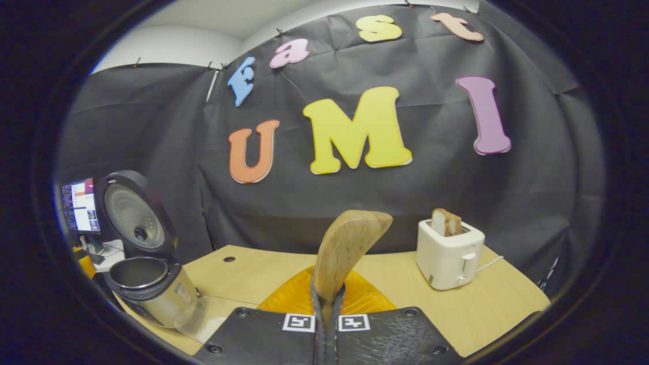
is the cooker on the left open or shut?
it's open, with its lid tipped up.
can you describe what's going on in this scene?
a gripper is holding a wooden utensil over a light wood table, with a cooker on the left and a small white appliance on the right. behind it hangs a black cloth with big colourful letters on it.
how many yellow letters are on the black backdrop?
two
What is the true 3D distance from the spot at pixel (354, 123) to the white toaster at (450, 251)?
~19.8 in
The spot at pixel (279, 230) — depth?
~29.5 in
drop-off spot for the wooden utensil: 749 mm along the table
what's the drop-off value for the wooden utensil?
749 mm
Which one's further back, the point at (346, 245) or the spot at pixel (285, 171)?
the spot at pixel (285, 171)
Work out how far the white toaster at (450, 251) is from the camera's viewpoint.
~12.2 in
